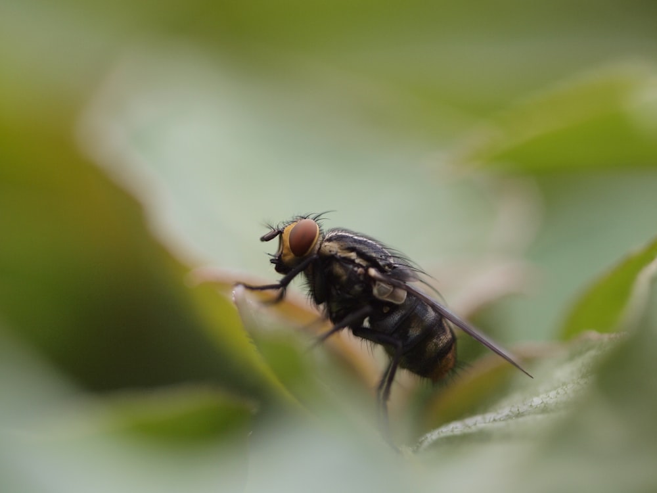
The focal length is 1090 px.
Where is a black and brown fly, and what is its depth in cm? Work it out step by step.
Position in the image: (371, 297)
Edges: (272, 228), (529, 374)
Size in pixels = √((529 − 272)² + (374 − 228)²) = 296 px
Real size ≈ 1.1 cm
Depth = focal length × real size / size in pixels = 1090 × 1.1 / 296 = 4.1 cm
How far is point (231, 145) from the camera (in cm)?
4.8
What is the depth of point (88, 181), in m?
0.045
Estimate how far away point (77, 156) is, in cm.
4.5
